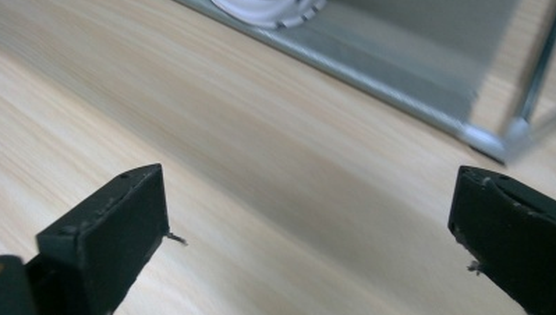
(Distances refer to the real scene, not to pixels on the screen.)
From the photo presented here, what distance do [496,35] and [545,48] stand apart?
33 mm

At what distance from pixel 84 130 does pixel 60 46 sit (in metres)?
0.08

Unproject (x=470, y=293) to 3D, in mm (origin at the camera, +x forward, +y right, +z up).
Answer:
(158, 102, -72)

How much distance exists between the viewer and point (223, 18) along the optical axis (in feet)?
0.75

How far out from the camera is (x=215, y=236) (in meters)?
0.17

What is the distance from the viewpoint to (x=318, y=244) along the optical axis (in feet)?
0.56

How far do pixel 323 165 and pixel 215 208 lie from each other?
0.231ft

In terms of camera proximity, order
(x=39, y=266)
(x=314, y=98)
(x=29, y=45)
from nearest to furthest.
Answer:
1. (x=39, y=266)
2. (x=314, y=98)
3. (x=29, y=45)

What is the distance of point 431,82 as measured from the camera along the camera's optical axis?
0.20 m

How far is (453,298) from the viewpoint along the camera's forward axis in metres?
0.16

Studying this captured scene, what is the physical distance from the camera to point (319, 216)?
0.574 feet

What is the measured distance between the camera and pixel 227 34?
22.8cm

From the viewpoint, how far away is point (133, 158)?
192mm

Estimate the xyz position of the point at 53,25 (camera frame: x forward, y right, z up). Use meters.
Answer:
(0.234, -0.173, 0.102)

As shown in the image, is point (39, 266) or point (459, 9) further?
point (459, 9)

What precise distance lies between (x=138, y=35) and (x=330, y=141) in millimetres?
166

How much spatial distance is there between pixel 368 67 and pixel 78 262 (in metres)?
0.20

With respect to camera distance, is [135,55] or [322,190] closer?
[322,190]

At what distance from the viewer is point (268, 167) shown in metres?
0.19

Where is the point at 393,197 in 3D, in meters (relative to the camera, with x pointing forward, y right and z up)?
(0.178, 0.069, -0.024)

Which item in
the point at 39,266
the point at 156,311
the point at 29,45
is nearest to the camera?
the point at 39,266

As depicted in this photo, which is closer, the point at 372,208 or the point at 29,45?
the point at 372,208

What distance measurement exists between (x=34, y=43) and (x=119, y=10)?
0.218 ft
